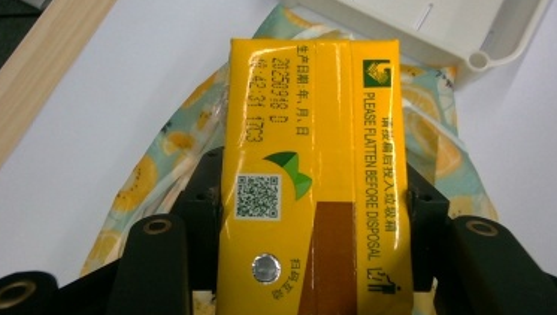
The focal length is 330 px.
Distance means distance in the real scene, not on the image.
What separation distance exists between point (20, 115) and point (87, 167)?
3.51 inches

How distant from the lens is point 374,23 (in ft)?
0.838

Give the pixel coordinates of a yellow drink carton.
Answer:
[312, 179]

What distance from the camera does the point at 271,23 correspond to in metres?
0.211

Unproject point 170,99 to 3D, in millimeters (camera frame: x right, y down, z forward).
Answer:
(-96, -52, 286)

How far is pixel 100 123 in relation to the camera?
28.6 centimetres

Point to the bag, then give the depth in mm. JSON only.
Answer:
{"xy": [139, 179], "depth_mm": 240}

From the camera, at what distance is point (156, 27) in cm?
30.2

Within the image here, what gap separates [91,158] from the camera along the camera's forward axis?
0.916ft

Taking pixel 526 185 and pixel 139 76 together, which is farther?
pixel 139 76

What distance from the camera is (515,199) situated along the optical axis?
250 mm

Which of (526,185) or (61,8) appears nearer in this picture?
(526,185)

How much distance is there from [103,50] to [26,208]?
158mm

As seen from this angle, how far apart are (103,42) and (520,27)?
356 mm

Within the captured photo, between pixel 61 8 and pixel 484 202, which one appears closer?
pixel 484 202

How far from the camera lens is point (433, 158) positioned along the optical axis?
20.4 centimetres

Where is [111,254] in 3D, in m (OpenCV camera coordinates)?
(-0.119, 0.069, 0.228)

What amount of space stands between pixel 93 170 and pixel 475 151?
12.51 inches

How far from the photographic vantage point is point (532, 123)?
26.0 cm
